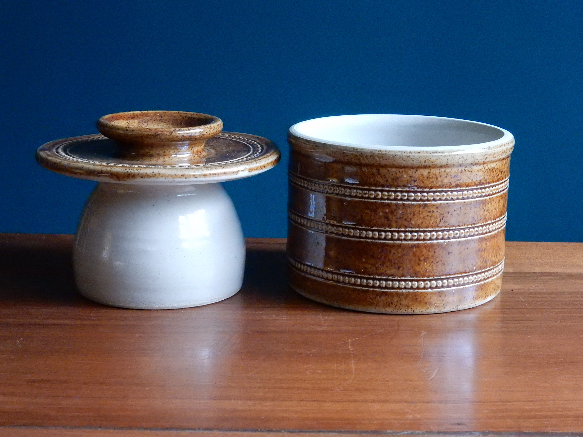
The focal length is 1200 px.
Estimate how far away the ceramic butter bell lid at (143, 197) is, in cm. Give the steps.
Endpoints: (36, 156), (280, 156)
Physical size: about 13.3 cm
Apparent size = 280 - 36 = 244 px
Depth = focal length * physical size / apparent size = 1200 * 13.3 / 244 = 65.4 cm
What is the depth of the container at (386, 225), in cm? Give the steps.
Endpoints: (288, 211), (507, 211)
Physical size: about 12.2 cm
Apparent size = 507 - 288 = 219 px
Depth = focal length * physical size / apparent size = 1200 * 12.2 / 219 = 66.8 cm
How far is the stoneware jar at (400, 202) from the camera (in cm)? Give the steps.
Endpoints: (287, 213), (506, 213)
Physical size: about 12.2 cm
Apparent size = 506 - 287 = 219 px
Depth = focal length * physical size / apparent size = 1200 * 12.2 / 219 = 66.8 cm
